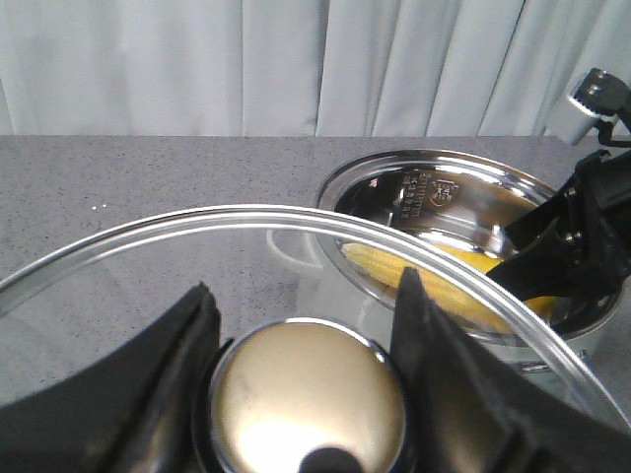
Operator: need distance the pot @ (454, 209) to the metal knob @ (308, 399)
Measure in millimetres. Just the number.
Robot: 424
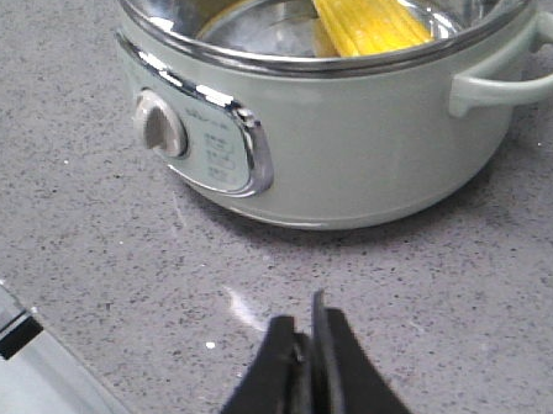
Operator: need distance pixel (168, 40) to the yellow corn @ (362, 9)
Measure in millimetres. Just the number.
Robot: 133
